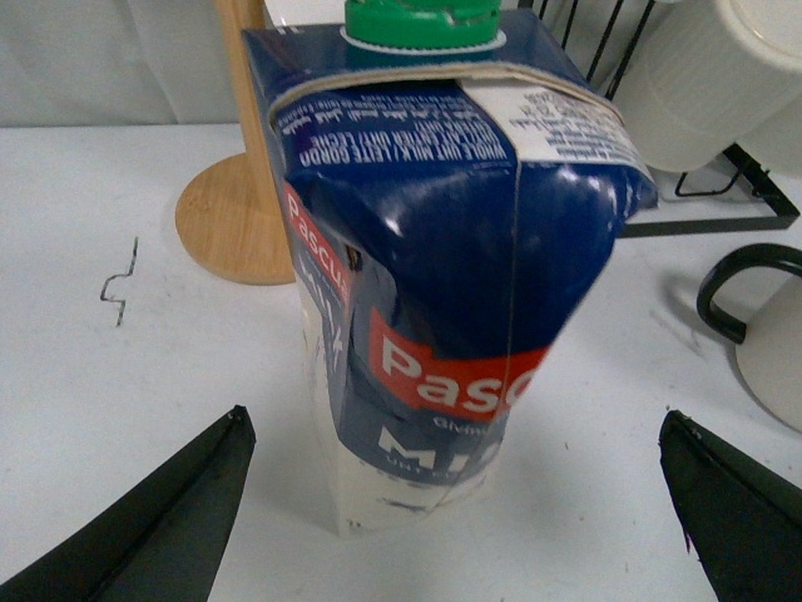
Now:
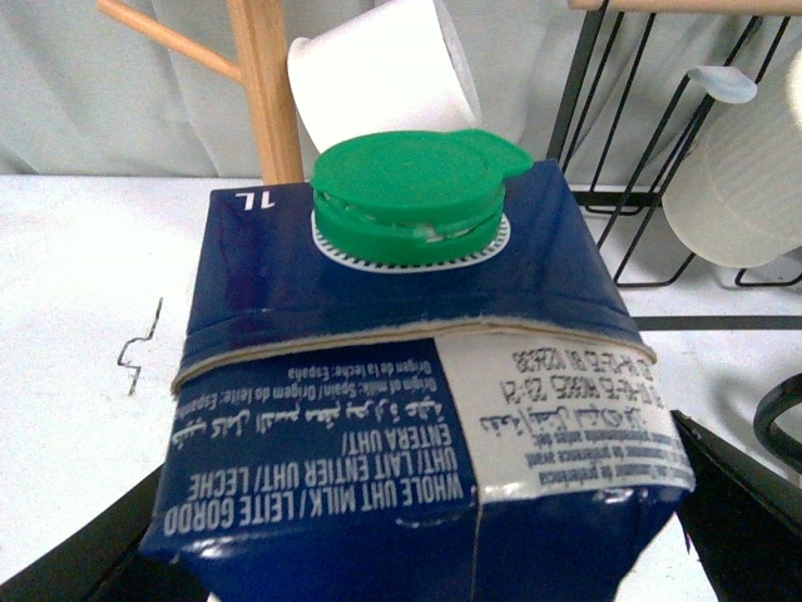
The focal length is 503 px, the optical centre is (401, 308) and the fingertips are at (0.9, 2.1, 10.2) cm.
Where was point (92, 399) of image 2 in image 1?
[82, 331]
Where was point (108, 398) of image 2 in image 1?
[97, 330]
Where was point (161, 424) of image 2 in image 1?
[153, 349]
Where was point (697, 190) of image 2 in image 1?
[639, 97]
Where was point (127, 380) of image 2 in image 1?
[113, 313]
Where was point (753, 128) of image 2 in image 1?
[688, 27]
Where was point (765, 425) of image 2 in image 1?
[706, 301]
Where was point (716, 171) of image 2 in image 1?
[656, 75]
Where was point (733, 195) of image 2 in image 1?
[672, 96]
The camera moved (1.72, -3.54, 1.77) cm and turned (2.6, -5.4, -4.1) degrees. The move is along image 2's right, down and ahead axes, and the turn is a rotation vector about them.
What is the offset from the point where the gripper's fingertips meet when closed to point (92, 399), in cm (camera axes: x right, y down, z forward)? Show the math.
In image 1: (82, 331)
Lens distortion: small
Without the rotation = (82, 331) rotated by (-2.6, 5.4, 4.1) degrees = (143, 332)
Shift in y = 332 - 399 = -67 px
Pixels from centre = 332 - 308 = 24 px
Depth = (focal length × move down - pixels from centre × move ahead) / shift = (503 × (-3.54) - 24 × 1.77) / (-67) = (-1780.62 - 42.48) / (-67) = -1823.1 / (-67) = 27.2 cm
Right of the camera ≈ -16.9 cm
Down from the camera ≈ 5.0 cm
From the fingertips = (right, down, depth) - fingertips = (-16.9, 5.0, 27.2) - (0.9, 2.1, 10.2) = (-17.8, 2.9, 17.0) cm
If I closed now, would that point be between the fingertips? no
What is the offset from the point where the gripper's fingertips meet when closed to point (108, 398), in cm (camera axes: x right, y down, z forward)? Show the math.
In image 1: (97, 330)
Lens distortion: small
Without the rotation = (97, 330) rotated by (-2.6, 5.4, 4.1) degrees = (156, 332)
Shift in y = 332 - 398 = -66 px
Pixels from centre = 332 - 308 = 24 px
Depth = (focal length × move down - pixels from centre × move ahead) / shift = (503 × (-3.54) - 24 × 1.77) / (-66) = (-1780.62 - 42.48) / (-66) = -1823.1 / (-66) = 27.6 cm
Right of the camera ≈ -16.3 cm
Down from the camera ≈ 5.0 cm
From the fingertips = (right, down, depth) - fingertips = (-16.3, 5.0, 27.6) - (0.9, 2.1, 10.2) = (-17.2, 2.9, 17.4) cm
If I closed now, would that point be between the fingertips? no
